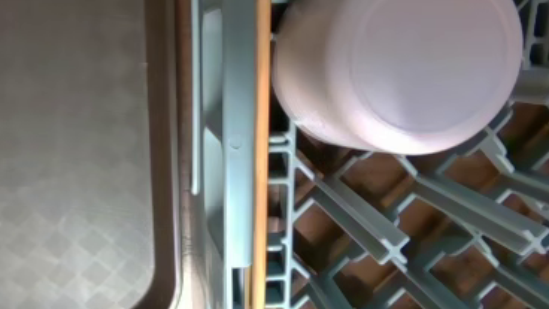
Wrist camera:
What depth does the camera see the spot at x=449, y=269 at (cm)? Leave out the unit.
28.3
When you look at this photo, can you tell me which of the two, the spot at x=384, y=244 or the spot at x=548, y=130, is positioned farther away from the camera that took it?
spot at x=548, y=130
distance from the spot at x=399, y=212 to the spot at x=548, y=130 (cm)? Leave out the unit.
9.3
